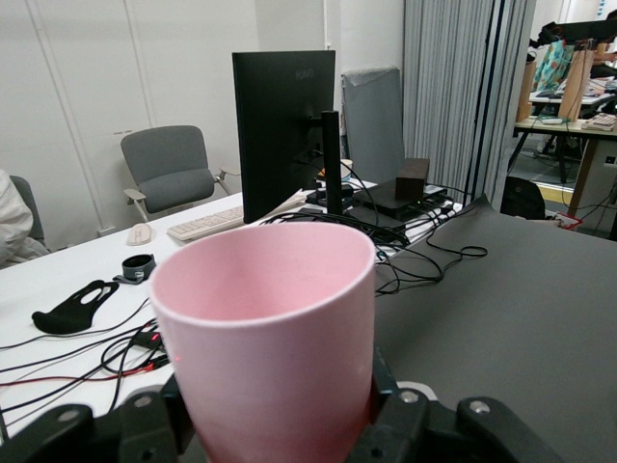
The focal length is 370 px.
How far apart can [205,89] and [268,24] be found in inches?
22.63

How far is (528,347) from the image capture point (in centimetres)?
61.1

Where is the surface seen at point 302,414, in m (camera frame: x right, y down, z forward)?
(-0.002, 0.045, 0.094)

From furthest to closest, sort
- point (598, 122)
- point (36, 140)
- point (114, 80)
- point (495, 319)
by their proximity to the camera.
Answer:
1. point (598, 122)
2. point (114, 80)
3. point (36, 140)
4. point (495, 319)

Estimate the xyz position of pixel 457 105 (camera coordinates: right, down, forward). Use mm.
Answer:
(872, -777, 2222)

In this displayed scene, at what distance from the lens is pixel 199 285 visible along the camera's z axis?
132mm

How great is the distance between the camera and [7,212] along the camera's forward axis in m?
1.006

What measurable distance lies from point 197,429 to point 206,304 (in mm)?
41

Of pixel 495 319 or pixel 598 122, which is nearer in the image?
pixel 495 319

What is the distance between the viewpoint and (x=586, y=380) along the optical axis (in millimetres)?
546

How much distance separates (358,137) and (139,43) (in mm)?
1309

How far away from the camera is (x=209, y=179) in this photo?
218.5 cm

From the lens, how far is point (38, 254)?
1267 millimetres

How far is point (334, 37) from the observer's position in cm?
203.2

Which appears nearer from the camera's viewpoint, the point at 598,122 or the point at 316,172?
the point at 316,172

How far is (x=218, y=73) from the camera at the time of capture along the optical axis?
2.341 meters

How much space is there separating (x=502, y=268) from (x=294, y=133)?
0.562 meters
